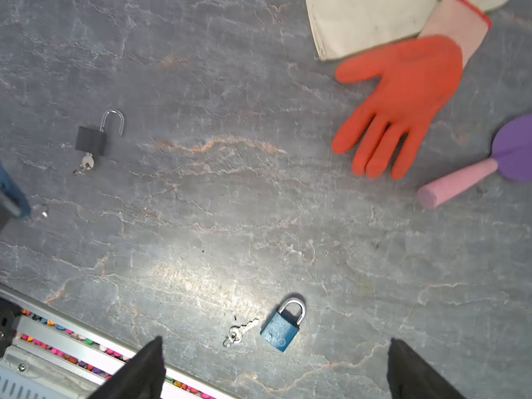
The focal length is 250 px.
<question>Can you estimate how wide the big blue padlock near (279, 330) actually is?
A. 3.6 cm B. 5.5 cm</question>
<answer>A. 3.6 cm</answer>
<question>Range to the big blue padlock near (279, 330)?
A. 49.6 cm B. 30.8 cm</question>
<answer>B. 30.8 cm</answer>
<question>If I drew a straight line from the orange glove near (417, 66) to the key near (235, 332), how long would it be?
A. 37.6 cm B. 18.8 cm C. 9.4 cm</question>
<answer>A. 37.6 cm</answer>
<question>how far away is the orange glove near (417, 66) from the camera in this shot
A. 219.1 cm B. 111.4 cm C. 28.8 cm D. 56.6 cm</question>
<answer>C. 28.8 cm</answer>
